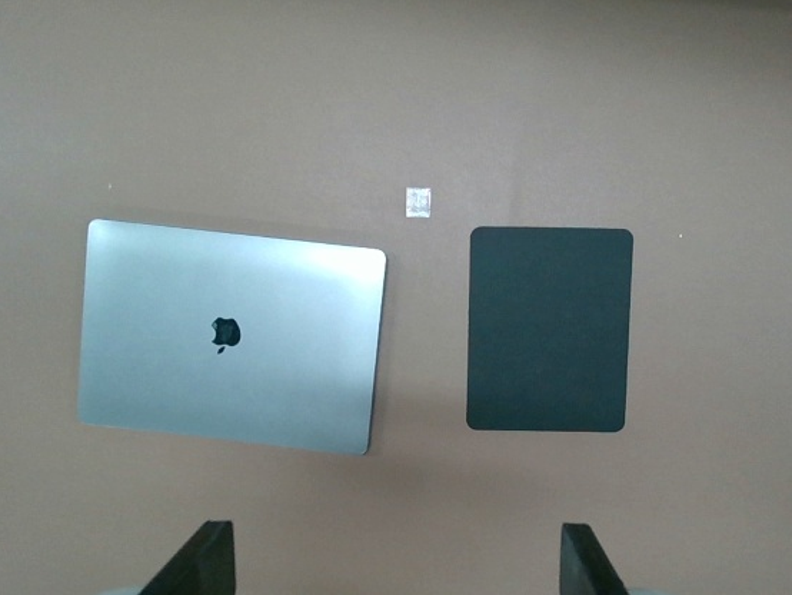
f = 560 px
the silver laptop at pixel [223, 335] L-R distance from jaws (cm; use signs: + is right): -20
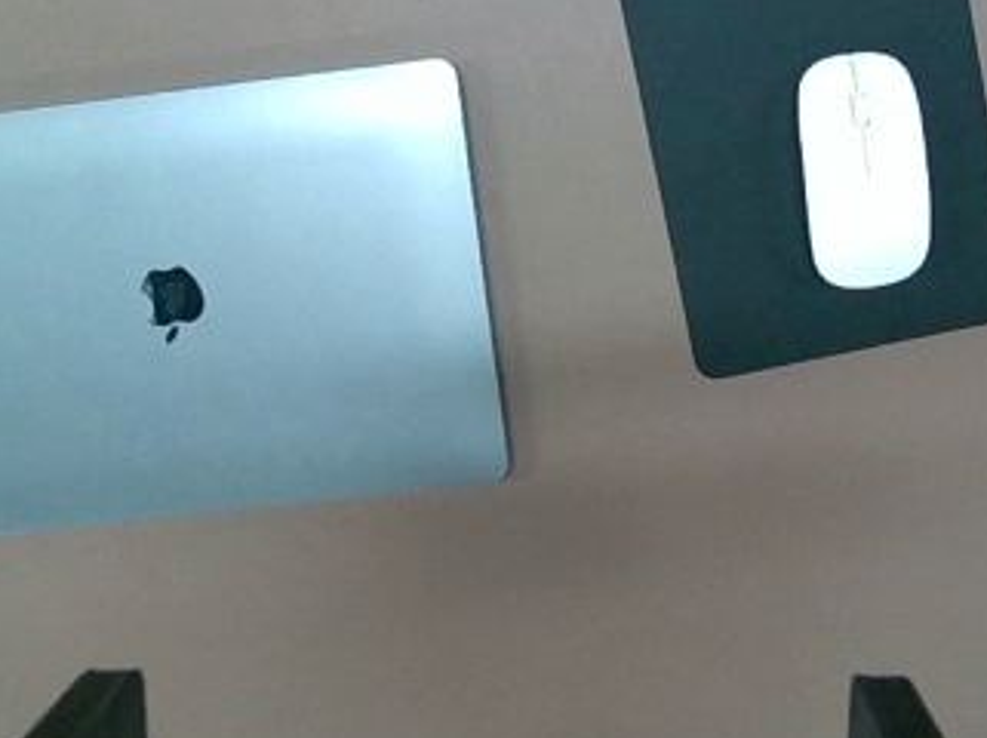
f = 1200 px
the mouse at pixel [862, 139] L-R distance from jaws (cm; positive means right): +15
